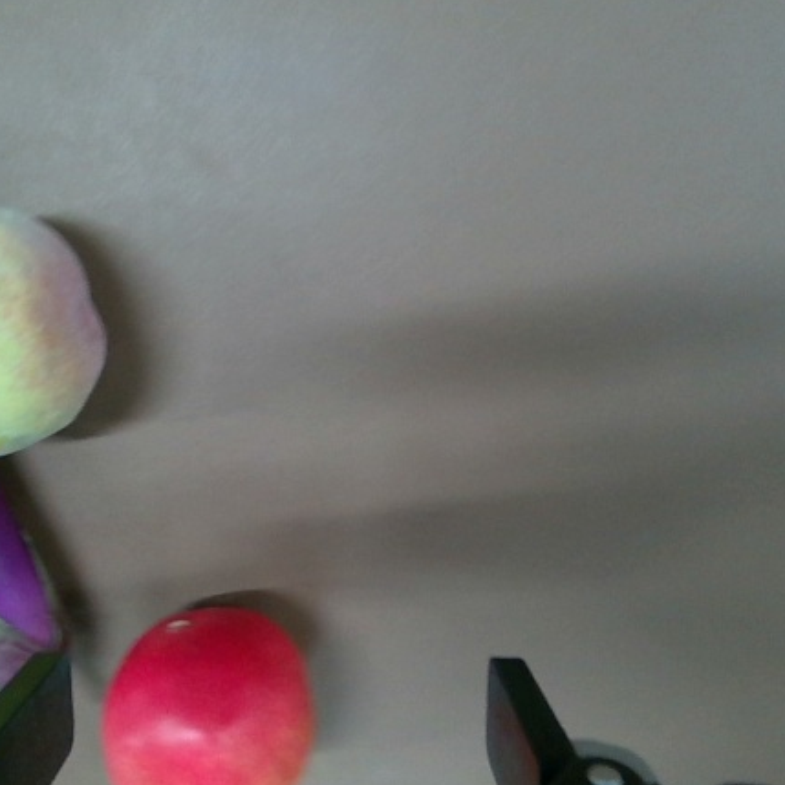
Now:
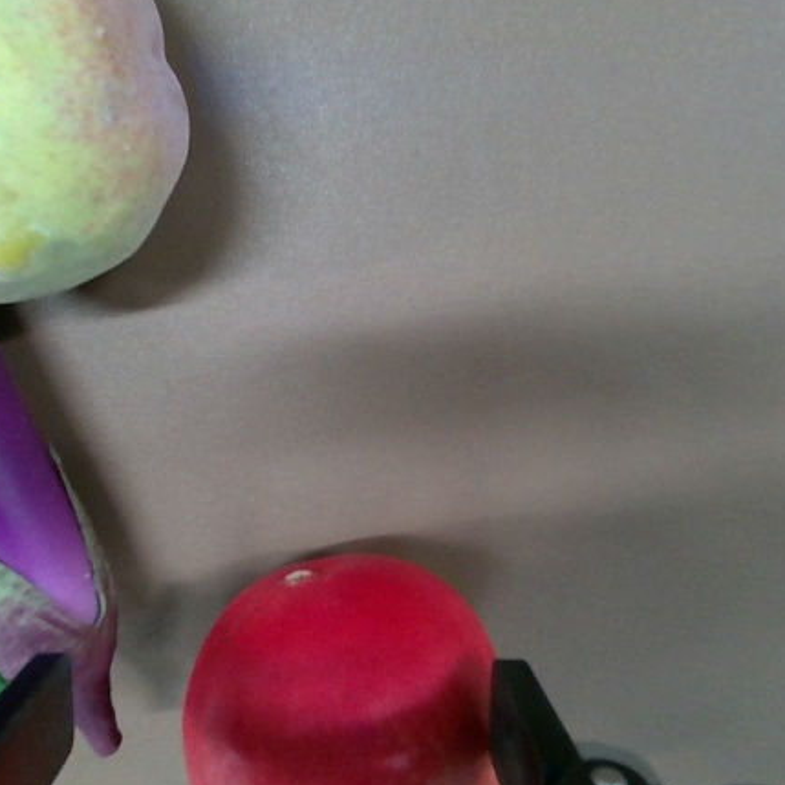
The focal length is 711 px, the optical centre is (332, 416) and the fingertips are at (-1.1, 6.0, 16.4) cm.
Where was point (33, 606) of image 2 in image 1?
[10, 638]
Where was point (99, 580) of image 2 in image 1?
[55, 619]
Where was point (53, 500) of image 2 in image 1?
[23, 569]
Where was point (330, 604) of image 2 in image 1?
[189, 648]
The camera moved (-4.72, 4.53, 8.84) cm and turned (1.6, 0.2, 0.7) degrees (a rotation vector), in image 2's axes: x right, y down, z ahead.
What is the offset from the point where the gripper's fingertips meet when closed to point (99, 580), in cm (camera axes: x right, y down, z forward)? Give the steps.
Match in image 1: (55, 619)
Lens distortion: small
Corrected for the turn = (55, 619) rotated by (-1.6, -0.2, -0.7) degrees = (52, 644)
Disparity in y = 644 - 580 = 64 px
Pixels from centre = 644 - 416 = 228 px
Depth = (focal length * move down - pixels from centre * move ahead) / disparity = (711 * 4.53 - 228 * 8.84) / 64 = (3220.83 - 2015.52) / 64 = 1205.31 / 64 = 18.8 cm
Right of the camera = (x - centre x) * depth / focal length = (99 - 332) * 18.8 / 711 = -6.2 cm
Down from the camera = (y - centre y) * depth / focal length = (580 - 416) * 18.8 / 711 = 4.3 cm
Offset = (right, down, depth) - fingertips = (-6.2, 4.3, 18.8) - (-1.1, 6.0, 16.4) = (-5.1, -1.7, 2.4) cm
If I closed now, would that point be between the fingertips? no
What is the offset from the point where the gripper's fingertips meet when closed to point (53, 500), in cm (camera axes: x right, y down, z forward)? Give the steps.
Match in image 1: (23, 569)
Lens distortion: small
Corrected for the turn = (23, 569) rotated by (-1.6, -0.2, -0.7) degrees = (20, 594)
Disparity in y = 594 - 500 = 94 px
Pixels from centre = 594 - 416 = 178 px
Depth = (focal length * move down - pixels from centre * move ahead) / disparity = (711 * 4.53 - 178 * 8.84) / 94 = (3220.83 - 1573.52) / 94 = 1647.31 / 94 = 17.5 cm
Right of the camera = (x - centre x) * depth / focal length = (53 - 332) * 17.5 / 711 = -6.9 cm
Down from the camera = (y - centre y) * depth / focal length = (500 - 416) * 17.5 / 711 = 2.1 cm
Offset = (right, down, depth) - fingertips = (-6.9, 2.1, 17.5) - (-1.1, 6.0, 16.4) = (-5.8, -3.9, 1.1) cm
If I closed now, would that point be between the fingertips? no
